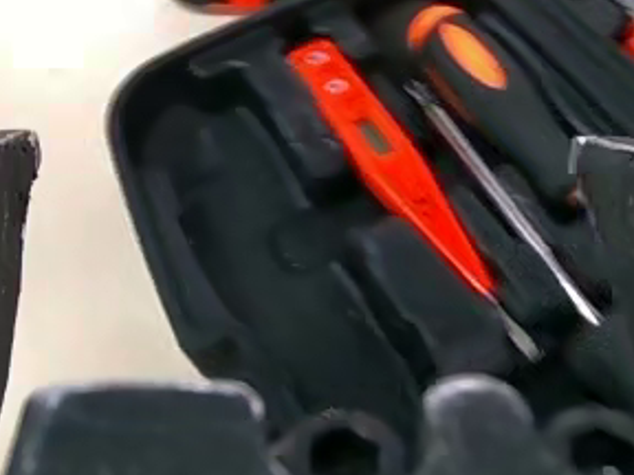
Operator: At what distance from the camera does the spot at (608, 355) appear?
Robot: 8.6 in
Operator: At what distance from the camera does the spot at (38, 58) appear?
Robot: 12.3 in
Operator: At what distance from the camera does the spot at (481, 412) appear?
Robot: 2.2 in
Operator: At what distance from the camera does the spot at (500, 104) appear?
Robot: 10.3 in
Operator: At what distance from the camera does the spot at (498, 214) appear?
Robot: 9.7 in
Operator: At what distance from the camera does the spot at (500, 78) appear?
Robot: 10.5 in
